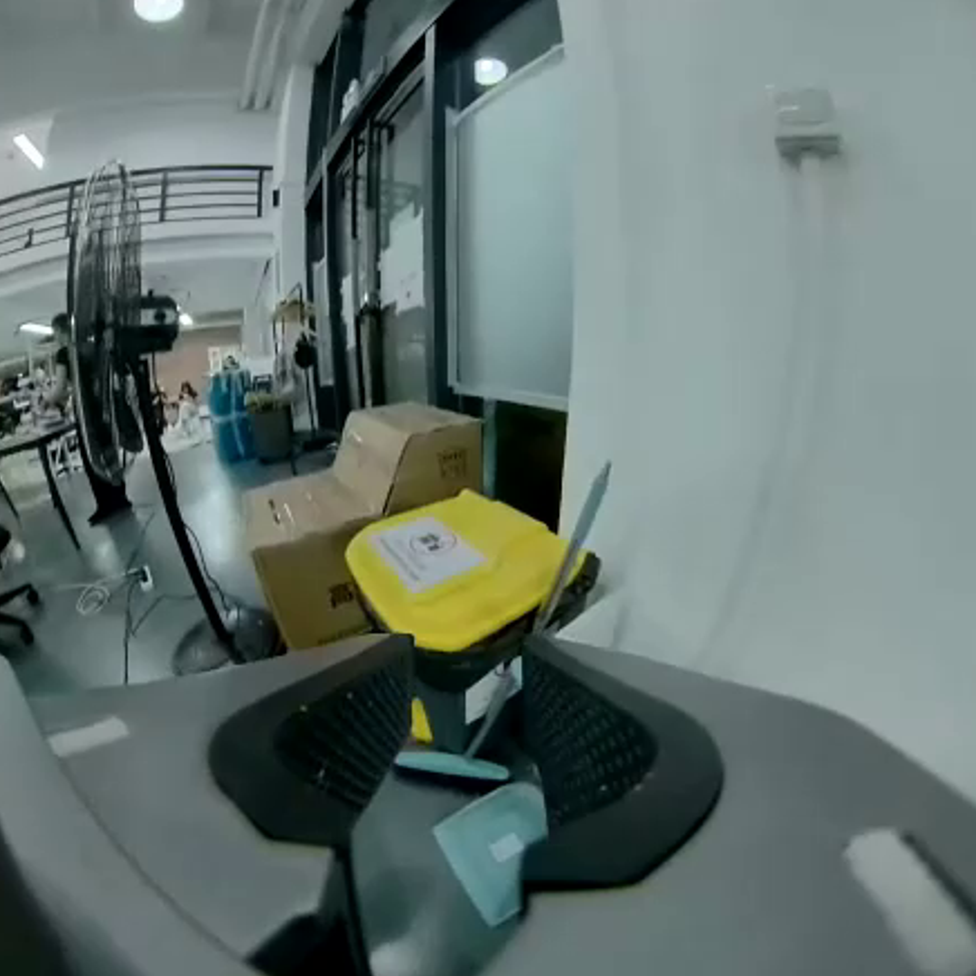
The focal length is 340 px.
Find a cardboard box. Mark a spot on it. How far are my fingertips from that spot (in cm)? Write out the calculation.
Where the fingertips would meet: at (450, 640), depth ≈ 10.7 cm
Cardboard box: at (404, 455), depth ≈ 90.7 cm
Forward = object depth − fingertip depth = 90.7 − 10.7 = 80.0 cm
Right of the fingertips ≈ -17.5 cm
Down from the fingertips ≈ -12.1 cm
Total distance = √(forward² + right² + down²) = √(80.0² + (-17.5)² + (-12.1)²) = 82.8 cm
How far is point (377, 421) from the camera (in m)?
1.054
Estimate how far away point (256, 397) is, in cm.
261.8
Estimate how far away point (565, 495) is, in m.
0.645
